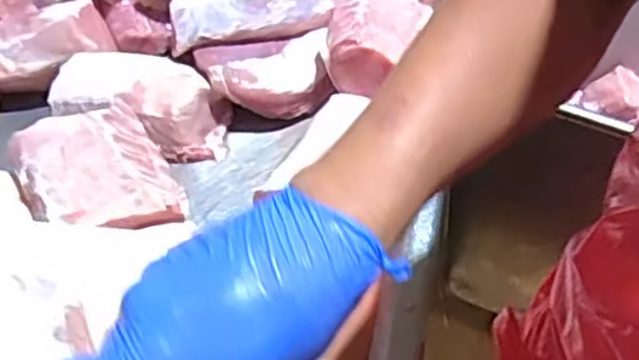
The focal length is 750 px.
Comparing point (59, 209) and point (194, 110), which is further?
point (194, 110)

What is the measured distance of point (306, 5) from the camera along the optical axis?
30.80 inches

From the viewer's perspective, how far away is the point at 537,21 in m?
0.35

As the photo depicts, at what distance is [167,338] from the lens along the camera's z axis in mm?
309

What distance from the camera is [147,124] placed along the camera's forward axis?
2.507ft

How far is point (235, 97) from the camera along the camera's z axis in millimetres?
772

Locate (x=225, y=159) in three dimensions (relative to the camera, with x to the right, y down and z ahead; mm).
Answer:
(-93, -22, 780)

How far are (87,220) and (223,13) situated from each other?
259 mm

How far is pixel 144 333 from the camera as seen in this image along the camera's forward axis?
0.31 meters

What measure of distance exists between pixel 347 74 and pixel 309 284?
455mm

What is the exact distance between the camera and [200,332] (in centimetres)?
30.9

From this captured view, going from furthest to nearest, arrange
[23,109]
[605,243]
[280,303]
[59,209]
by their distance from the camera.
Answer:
1. [23,109]
2. [59,209]
3. [280,303]
4. [605,243]

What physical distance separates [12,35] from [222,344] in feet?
2.10

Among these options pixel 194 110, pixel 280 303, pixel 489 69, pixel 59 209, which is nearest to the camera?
pixel 280 303

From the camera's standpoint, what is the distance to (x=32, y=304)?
41.4cm

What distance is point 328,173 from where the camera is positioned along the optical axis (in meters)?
0.34

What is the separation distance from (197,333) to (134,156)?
0.42m

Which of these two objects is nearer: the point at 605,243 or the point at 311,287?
the point at 605,243

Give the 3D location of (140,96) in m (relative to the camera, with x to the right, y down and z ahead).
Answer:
(-0.173, -0.084, 0.763)

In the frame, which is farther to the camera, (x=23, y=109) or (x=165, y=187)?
(x=23, y=109)

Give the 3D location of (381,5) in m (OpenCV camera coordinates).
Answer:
(0.069, -0.191, 0.803)

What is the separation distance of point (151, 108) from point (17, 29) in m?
0.20

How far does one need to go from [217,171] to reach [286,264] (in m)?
0.47
